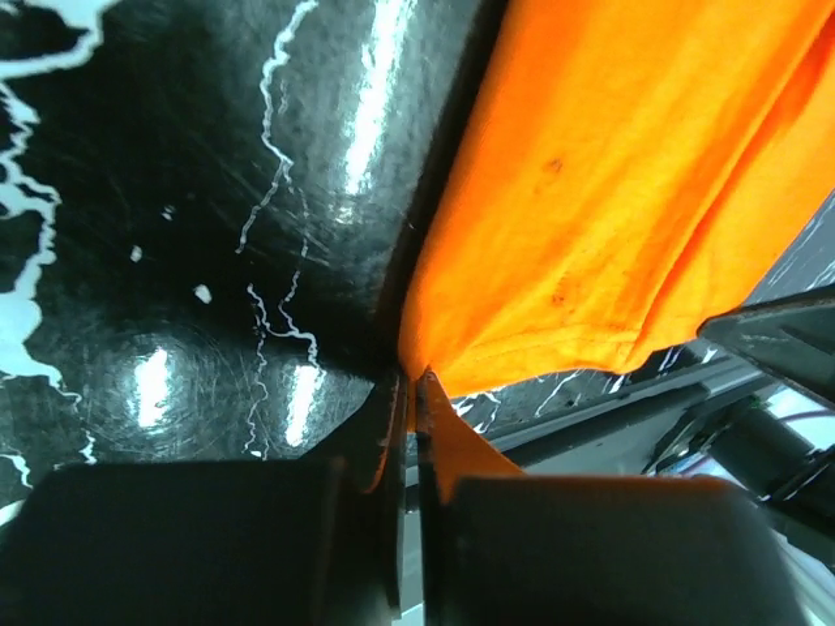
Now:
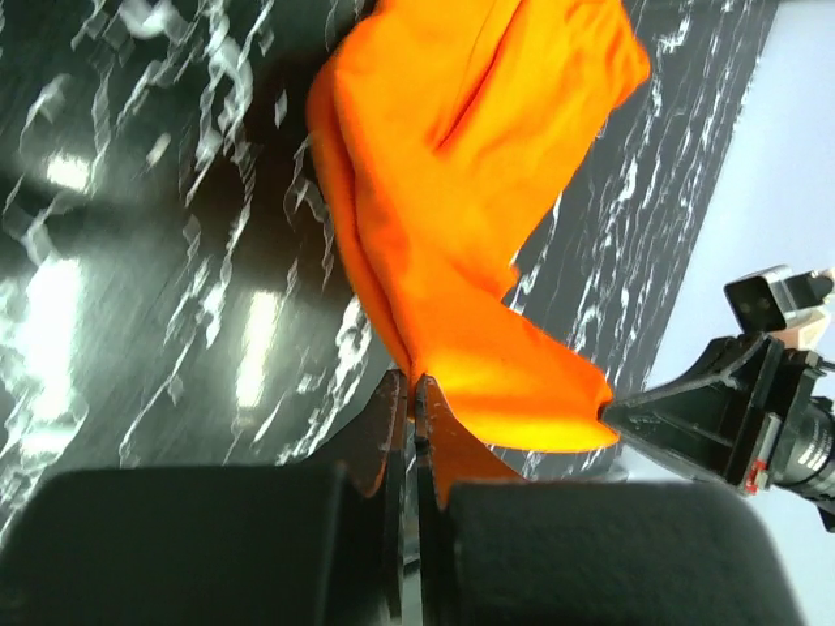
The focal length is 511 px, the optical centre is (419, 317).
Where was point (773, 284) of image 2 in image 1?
out of view
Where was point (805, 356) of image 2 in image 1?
out of view
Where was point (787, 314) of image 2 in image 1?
out of view
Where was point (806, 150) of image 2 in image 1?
out of view
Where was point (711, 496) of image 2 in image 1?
on the gripper
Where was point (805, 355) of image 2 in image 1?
out of view
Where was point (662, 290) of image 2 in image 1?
out of view
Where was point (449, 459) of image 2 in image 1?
on the gripper
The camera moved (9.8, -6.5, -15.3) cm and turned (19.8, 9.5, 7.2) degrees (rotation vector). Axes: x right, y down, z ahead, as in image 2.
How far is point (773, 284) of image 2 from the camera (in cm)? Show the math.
Match in image 1: out of view, so can't triangulate
Estimated depth: about 33.6 cm
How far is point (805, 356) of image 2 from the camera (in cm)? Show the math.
Match in image 1: out of view, so can't triangulate
Estimated depth: about 30.2 cm
